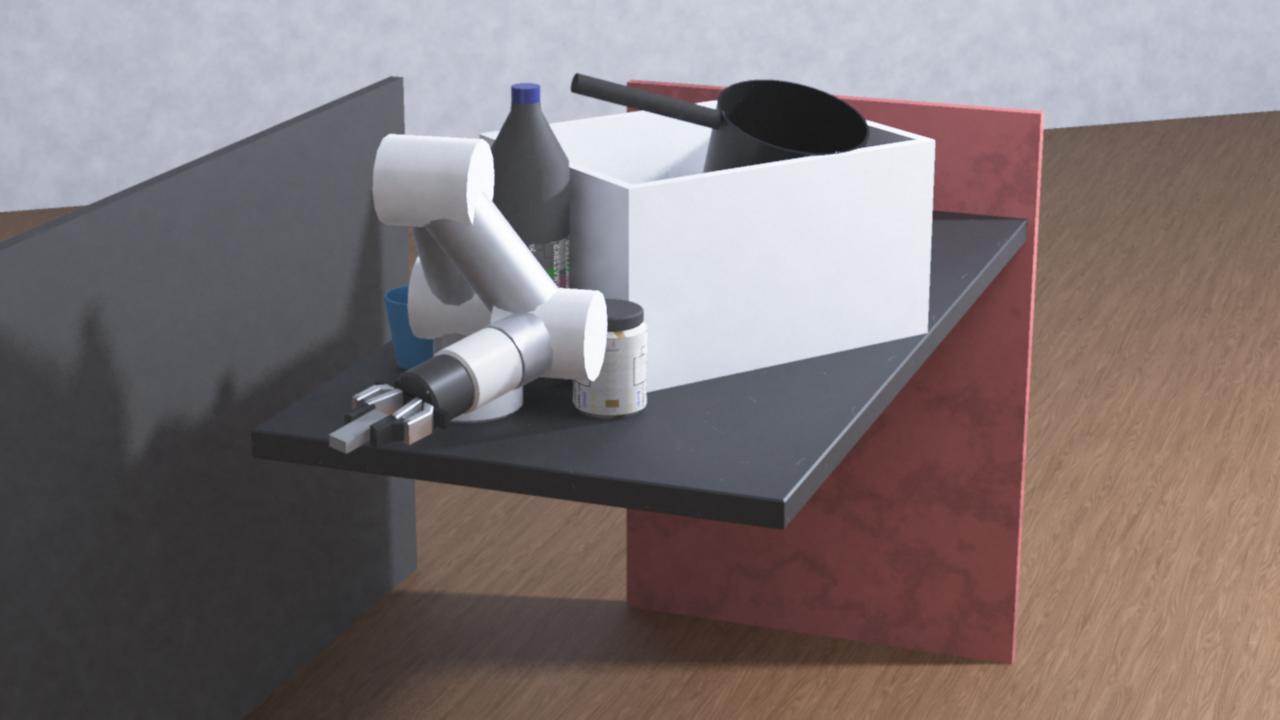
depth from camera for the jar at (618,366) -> That's 2.45 m.
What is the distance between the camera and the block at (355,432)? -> The block at (355,432) sits about 2.18 m away.
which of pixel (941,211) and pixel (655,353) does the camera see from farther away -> Pixel (941,211).
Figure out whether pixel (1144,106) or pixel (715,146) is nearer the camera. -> Closer: pixel (715,146)
